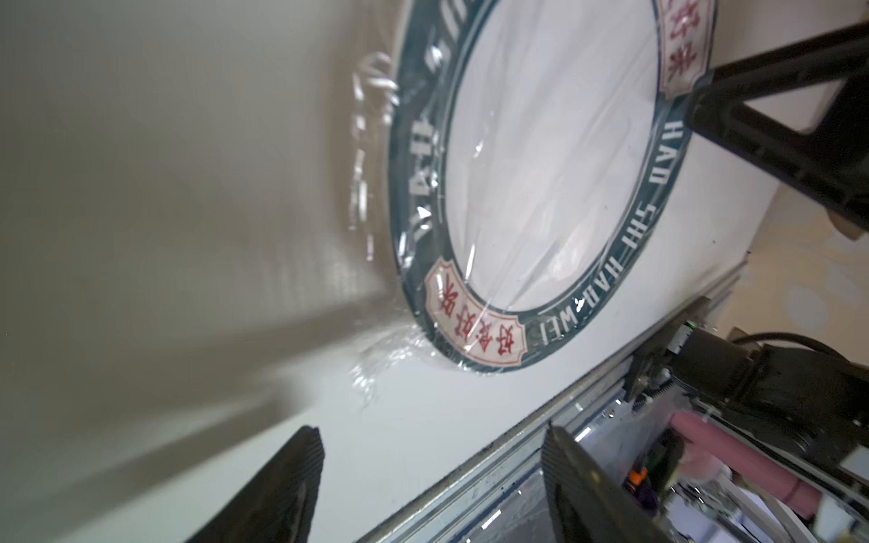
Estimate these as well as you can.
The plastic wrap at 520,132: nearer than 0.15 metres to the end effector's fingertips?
Yes
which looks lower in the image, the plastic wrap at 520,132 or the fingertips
The fingertips
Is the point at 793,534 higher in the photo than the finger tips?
No
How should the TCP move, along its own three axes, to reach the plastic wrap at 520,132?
0.031 metres to the right, then 0.080 metres up, then 0.056 metres forward
